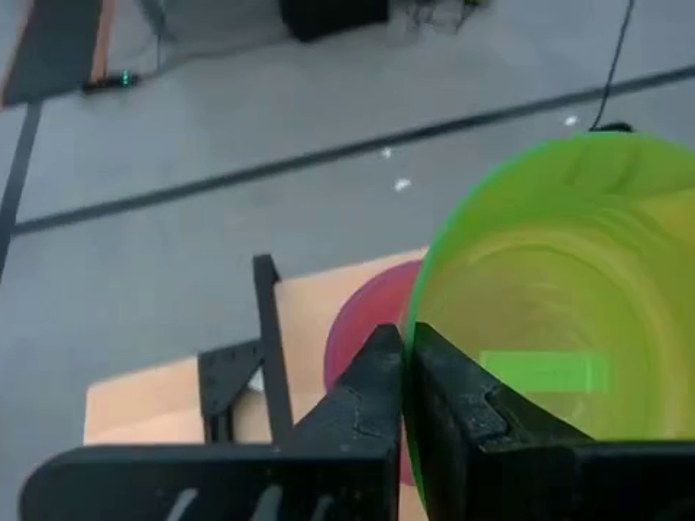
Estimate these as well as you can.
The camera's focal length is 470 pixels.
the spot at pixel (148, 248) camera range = 165.1 cm
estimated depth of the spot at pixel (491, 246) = 13.8 cm
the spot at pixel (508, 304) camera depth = 14.2 cm
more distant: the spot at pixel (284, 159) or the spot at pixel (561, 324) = the spot at pixel (284, 159)
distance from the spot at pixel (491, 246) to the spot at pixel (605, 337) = 4.9 cm
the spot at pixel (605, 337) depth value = 14.5 cm
